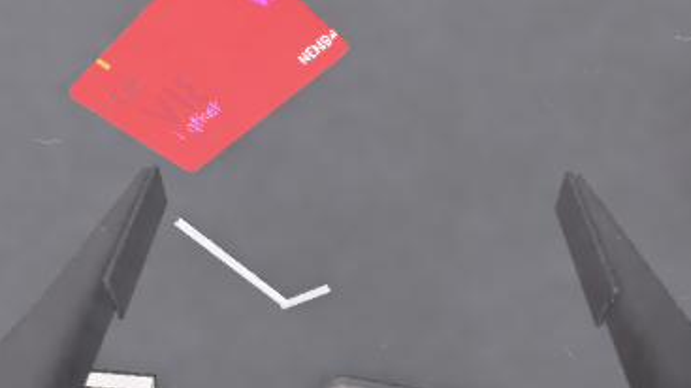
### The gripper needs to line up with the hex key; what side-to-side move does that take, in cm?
Left: 5.2 cm.

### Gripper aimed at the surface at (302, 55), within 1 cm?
No.

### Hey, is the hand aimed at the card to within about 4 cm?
No.

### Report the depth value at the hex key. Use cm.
26.7 cm.

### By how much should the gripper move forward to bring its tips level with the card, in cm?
7.2 cm.

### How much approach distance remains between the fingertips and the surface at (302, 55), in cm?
7.3 cm.

